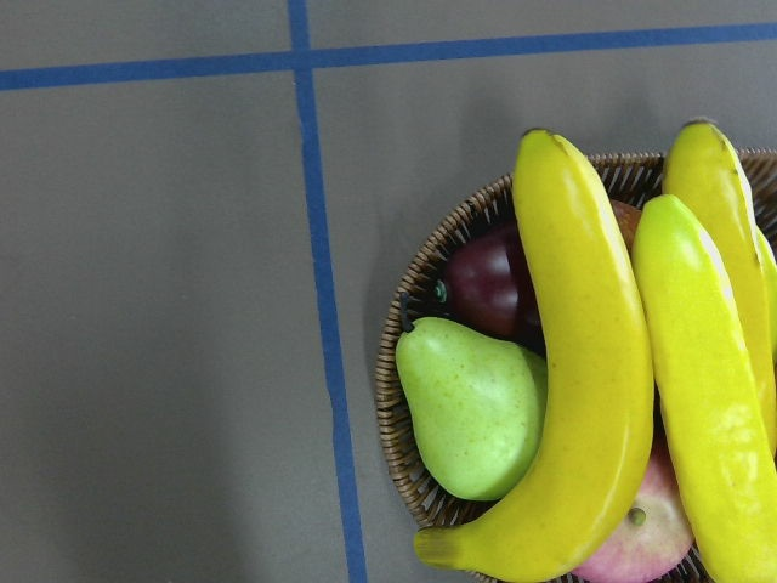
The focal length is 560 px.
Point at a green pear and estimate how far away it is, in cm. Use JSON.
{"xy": [476, 388], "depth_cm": 23.9}
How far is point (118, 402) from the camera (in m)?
0.293
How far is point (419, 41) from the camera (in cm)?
31.0
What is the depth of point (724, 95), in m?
0.334
